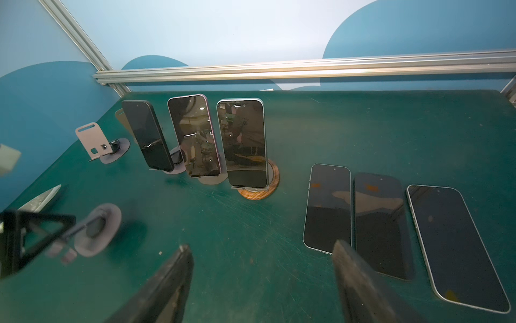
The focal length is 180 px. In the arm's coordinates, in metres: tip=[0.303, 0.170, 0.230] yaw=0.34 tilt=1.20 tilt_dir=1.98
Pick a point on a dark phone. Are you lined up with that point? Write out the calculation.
Dark phone: at (138, 110)
Spot straight below the gripper: (285, 295)
Gap right in the picture ≈ -0.236 m
Gap up in the picture ≈ 0.251 m
Picture right, in the arm's axes = (cos(yaw), sin(yaw)) = (cos(0.34), sin(0.34)) = (0.943, 0.333)
Picture up, in the arm's axes = (-sin(yaw), cos(yaw)) = (-0.333, 0.943)
Move = gap right × picture right + gap up × picture up = -0.236 × (0.943, 0.333) + 0.251 × (-0.333, 0.943) = (-0.306, 0.158) m
New position = tip + move = (0.303, 0.170) + (-0.306, 0.158) = (-0.003, 0.328) m
Length of the move = √((-0.306)² + 0.158²) = 0.344 m
Lined up (within 0.02 m)? 0.344 ≥ 0.02, so no
